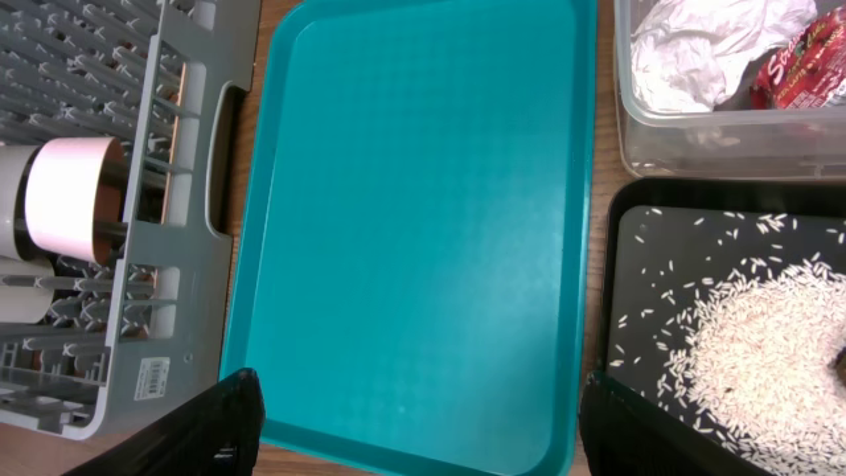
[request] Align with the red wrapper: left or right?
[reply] right
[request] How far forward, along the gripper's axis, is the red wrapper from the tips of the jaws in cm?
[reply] 21.8cm
